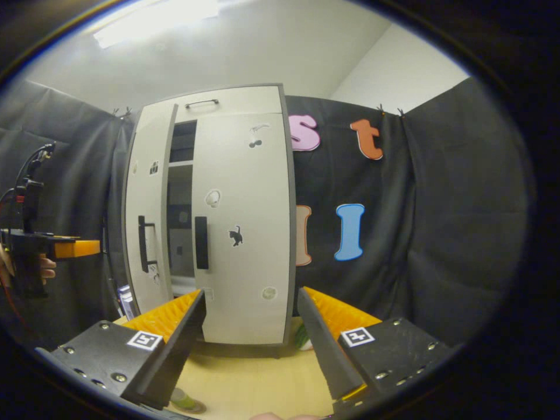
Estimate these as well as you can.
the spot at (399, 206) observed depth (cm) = 90.2
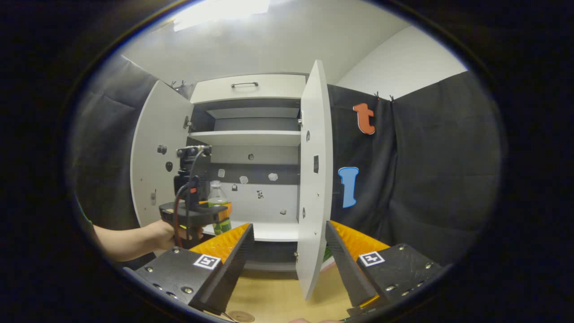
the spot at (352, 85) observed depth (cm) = 168.1
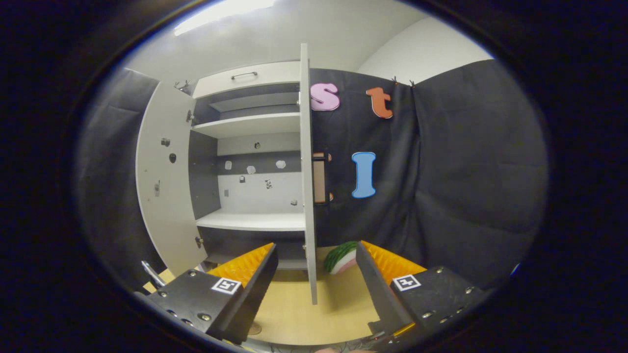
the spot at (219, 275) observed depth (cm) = 7.6
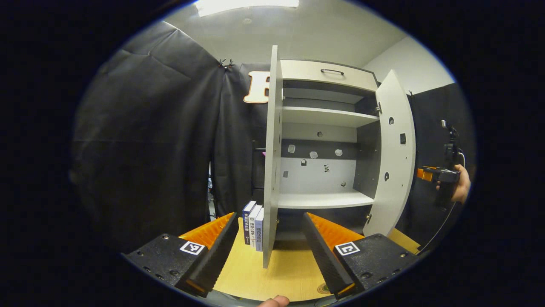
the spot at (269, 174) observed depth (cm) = 27.0
